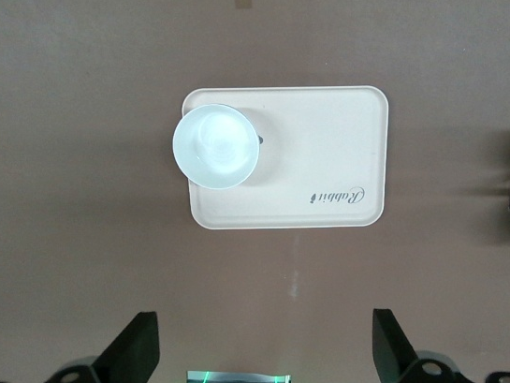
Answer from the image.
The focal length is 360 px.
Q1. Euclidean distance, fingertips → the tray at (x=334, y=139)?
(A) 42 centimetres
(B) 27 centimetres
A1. A

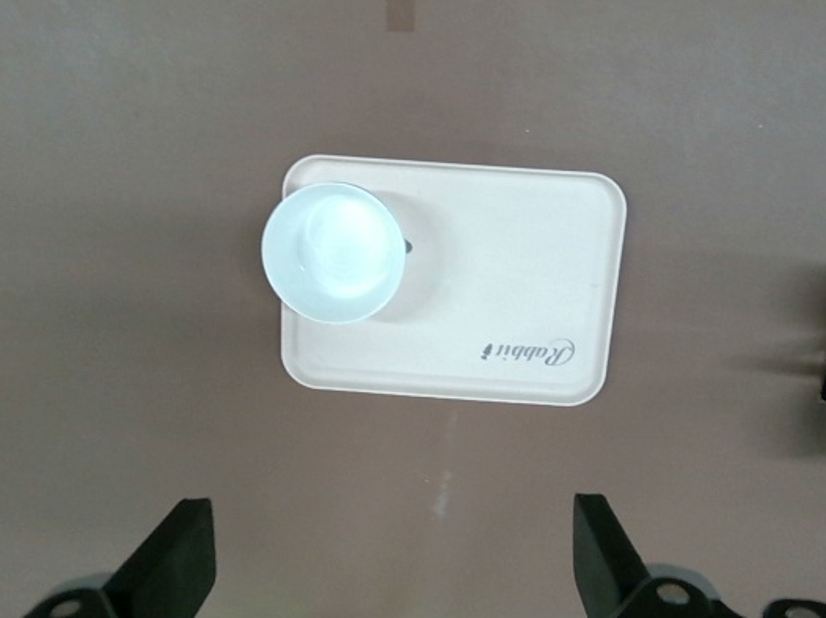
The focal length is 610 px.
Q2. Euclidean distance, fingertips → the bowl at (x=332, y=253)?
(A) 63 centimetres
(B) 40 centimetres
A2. B

